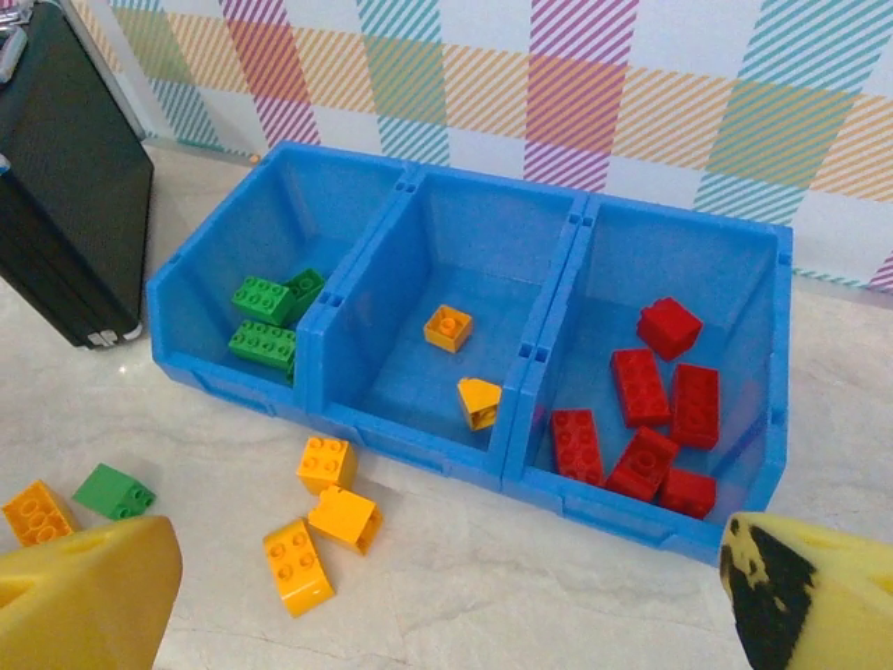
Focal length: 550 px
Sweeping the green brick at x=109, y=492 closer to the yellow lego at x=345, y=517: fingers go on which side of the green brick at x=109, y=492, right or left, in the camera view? left
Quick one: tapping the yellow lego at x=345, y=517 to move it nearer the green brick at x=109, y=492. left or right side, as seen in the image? right
